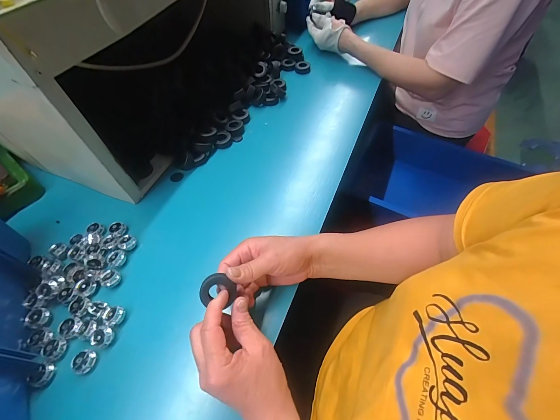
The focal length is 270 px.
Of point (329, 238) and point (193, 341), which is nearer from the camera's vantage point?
point (193, 341)

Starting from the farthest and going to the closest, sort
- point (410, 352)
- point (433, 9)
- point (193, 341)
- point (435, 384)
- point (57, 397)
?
1. point (433, 9)
2. point (57, 397)
3. point (193, 341)
4. point (410, 352)
5. point (435, 384)

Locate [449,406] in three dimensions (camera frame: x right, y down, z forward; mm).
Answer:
(114, 132, 183)

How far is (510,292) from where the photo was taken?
0.628 feet

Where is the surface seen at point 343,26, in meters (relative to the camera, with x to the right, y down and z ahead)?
(0.151, -0.439, 0.650)

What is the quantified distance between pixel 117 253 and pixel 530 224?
18.79 inches

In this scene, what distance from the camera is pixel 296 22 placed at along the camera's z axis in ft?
2.722

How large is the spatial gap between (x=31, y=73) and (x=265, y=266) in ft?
1.054

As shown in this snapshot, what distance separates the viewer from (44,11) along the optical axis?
0.944 ft

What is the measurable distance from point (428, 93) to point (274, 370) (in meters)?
0.639

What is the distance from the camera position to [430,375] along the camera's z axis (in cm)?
20.7

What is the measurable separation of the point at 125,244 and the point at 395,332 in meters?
0.377

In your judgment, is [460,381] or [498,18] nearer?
[460,381]

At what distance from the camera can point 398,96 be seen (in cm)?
78.2

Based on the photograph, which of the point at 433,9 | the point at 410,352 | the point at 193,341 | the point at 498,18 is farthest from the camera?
the point at 433,9

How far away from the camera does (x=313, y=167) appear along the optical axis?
48.9 cm

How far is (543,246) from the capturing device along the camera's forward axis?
194 millimetres

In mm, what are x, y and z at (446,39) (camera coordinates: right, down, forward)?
(339, -348, 556)

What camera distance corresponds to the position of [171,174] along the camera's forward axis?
503 mm

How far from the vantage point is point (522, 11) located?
1.662 feet

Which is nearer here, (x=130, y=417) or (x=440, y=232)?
(x=130, y=417)

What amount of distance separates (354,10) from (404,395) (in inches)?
38.05

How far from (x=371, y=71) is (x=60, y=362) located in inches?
31.32
